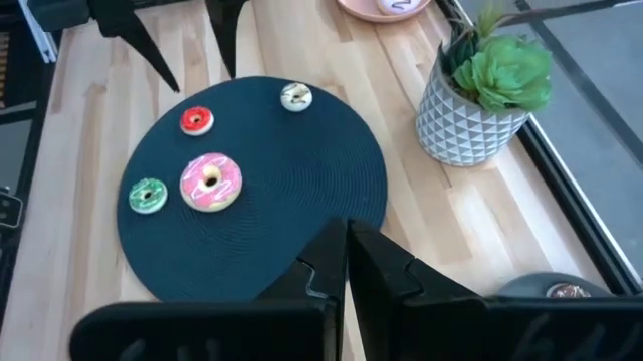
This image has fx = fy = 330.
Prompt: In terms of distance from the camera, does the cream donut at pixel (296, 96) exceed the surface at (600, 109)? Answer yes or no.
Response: no

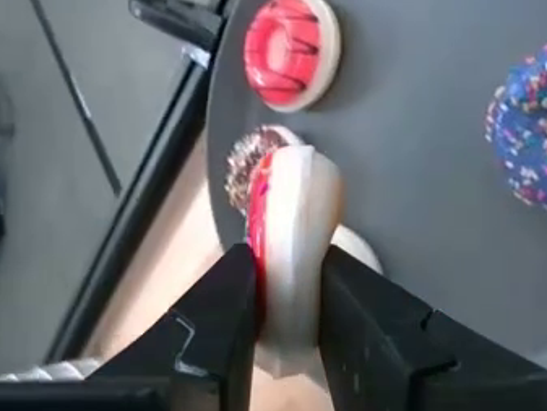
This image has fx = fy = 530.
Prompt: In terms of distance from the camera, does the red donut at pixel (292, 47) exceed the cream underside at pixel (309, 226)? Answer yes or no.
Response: yes

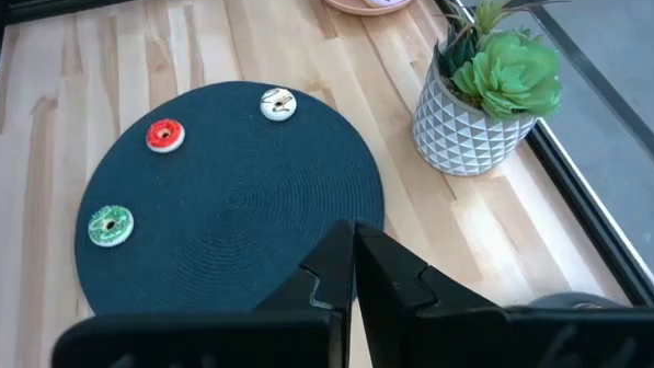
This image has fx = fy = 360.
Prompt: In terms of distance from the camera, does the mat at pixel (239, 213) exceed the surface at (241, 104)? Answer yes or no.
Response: no

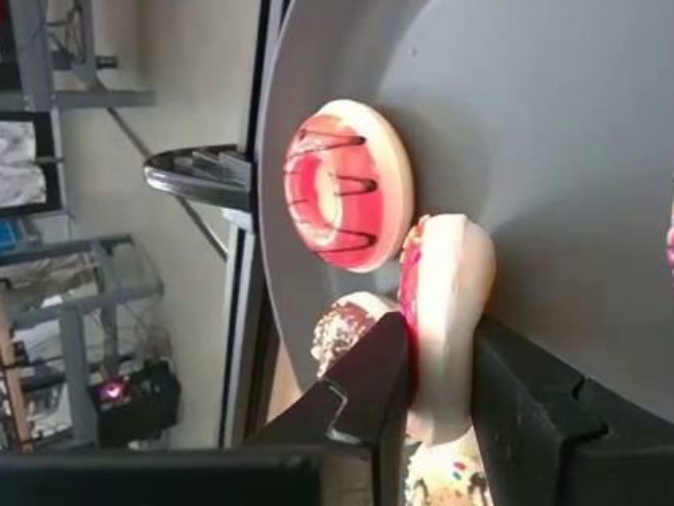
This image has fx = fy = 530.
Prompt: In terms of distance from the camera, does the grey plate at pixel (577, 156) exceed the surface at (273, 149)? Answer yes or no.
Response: no

